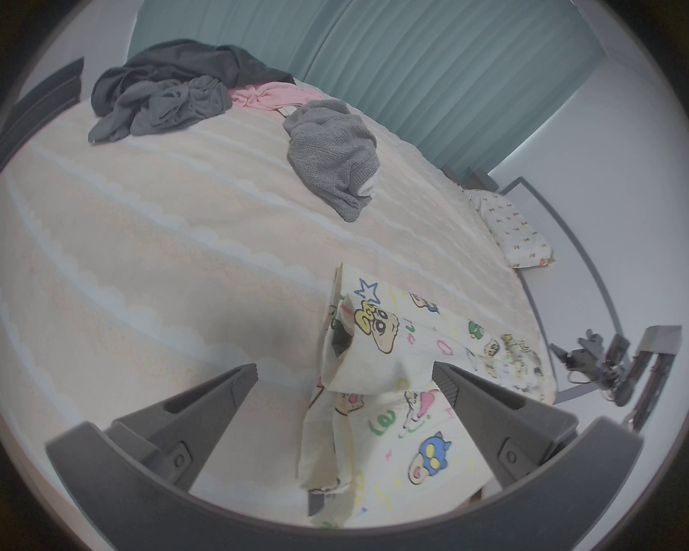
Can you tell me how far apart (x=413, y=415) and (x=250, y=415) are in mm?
114

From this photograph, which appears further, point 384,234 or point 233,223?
point 384,234

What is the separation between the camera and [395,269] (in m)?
0.221

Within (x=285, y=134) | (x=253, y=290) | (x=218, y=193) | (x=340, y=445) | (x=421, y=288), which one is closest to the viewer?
(x=340, y=445)

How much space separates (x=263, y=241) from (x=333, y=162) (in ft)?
0.421

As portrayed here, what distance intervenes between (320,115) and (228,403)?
1.141 feet

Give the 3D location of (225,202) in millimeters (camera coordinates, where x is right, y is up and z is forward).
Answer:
(-110, 68, 148)

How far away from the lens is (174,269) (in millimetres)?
101

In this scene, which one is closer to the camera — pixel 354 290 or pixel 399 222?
pixel 354 290

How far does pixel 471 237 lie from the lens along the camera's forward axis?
53.3cm

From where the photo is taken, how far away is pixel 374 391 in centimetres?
9.8

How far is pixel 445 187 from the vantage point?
30.81 inches

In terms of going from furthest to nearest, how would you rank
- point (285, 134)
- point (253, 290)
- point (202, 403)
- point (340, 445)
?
point (285, 134), point (253, 290), point (340, 445), point (202, 403)

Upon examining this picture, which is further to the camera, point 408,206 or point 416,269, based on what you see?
point 408,206

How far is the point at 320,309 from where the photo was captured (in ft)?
0.483

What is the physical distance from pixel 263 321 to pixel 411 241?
9.38 inches

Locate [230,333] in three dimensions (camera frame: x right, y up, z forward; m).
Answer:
(-0.072, -0.037, 0.104)

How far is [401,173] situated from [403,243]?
320 mm

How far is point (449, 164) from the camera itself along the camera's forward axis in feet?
4.499

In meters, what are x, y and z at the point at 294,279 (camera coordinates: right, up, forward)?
(-0.040, -0.003, 0.149)

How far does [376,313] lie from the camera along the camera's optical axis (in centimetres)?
12.7

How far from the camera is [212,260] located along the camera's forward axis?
0.120 meters

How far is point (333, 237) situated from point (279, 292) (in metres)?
0.090
